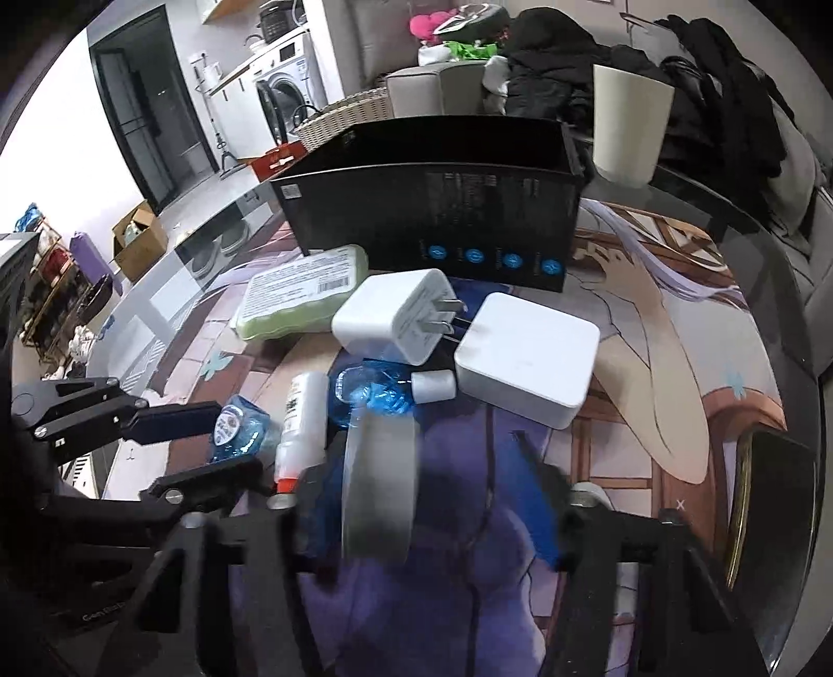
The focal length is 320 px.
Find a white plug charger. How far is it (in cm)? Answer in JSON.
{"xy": [400, 317], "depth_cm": 12.5}
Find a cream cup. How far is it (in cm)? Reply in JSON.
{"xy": [630, 125], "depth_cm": 19.9}
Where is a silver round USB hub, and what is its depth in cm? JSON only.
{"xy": [379, 485], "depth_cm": 8.9}
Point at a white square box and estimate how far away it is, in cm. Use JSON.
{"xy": [525, 359], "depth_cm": 12.6}
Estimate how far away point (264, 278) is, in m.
0.178
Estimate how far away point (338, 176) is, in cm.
14.7
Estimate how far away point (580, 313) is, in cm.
16.7
